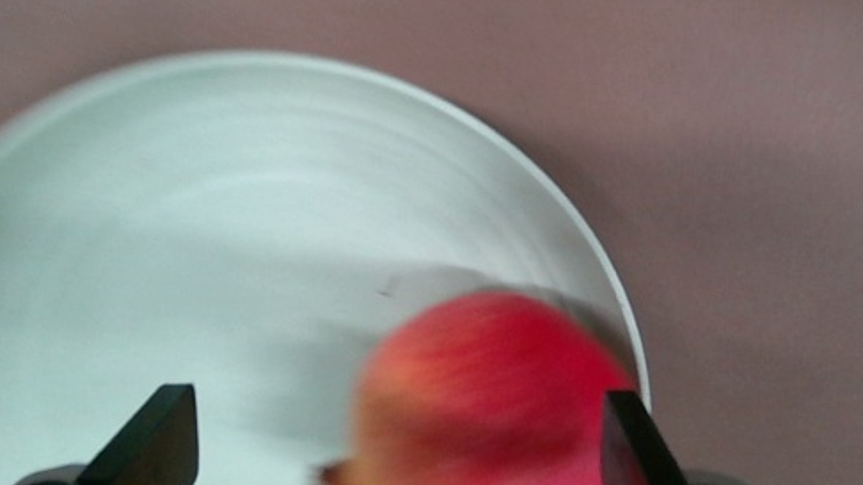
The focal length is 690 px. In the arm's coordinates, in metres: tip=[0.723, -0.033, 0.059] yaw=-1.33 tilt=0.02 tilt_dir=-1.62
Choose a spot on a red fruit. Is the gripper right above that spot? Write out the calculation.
Red fruit: pixel (478, 400)
Where the gripper would land: (405, 395)
Error right in the image ≈ 0.018 m
Error up in the image ≈ 0.001 m
Image right, in the arm's axes = (cos(yaw), sin(yaw)) = (cos(-1.33), sin(-1.33)) = (0.238, -0.971)
Image up, in the arm's axes = (-sin(yaw), cos(yaw)) = (0.971, 0.238)
Move = error right × image right + error up × image up = 0.018 × (0.238, -0.971) + 0.001 × (0.971, 0.238) = (0.005, -0.017) m
Target = tip + move = (0.723, -0.033) + (0.005, -0.017) = (0.728, -0.050) m
Distance to move = √(0.005² + (-0.017)²) = 0.018 m
Lined up (within 0.02 m)? 0.018 < 0.02, so yes
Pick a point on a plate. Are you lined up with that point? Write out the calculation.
Plate: pixel (219, 222)
Where the gripper would land: (405, 395)
Error right in the image ≈ -0.058 m
Error up in the image ≈ 0.034 m
Image right, in the arm's axes = (cos(yaw), sin(yaw)) = (cos(-1.33), sin(-1.33)) = (0.238, -0.971)
Image up, in the arm's axes = (-sin(yaw), cos(yaw)) = (0.971, 0.238)
Move = error right × image right + error up × image up = -0.058 × (0.238, -0.971) + 0.034 × (0.971, 0.238) = (0.019, 0.064) m
Target = tip + move = (0.723, -0.033) + (0.019, 0.064) = (0.742, 0.031) m
Distance to move = √(0.019² + 0.064²) = 0.067 m
Lined up (within 0.02 m)? 0.067 ≥ 0.02, so no
